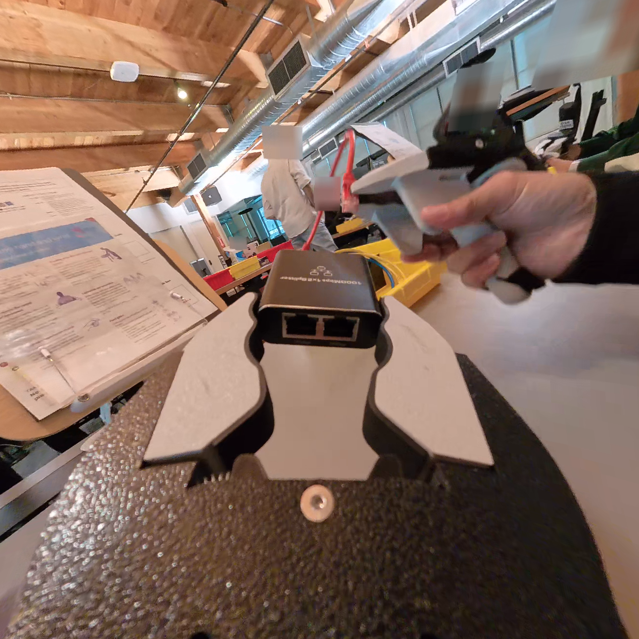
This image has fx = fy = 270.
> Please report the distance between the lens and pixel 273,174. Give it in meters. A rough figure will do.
2.03
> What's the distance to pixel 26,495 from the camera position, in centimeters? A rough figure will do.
39
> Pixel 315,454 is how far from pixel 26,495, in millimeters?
465
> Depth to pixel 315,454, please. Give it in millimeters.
249
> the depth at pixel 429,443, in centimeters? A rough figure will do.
6
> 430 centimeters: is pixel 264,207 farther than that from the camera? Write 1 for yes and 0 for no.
0
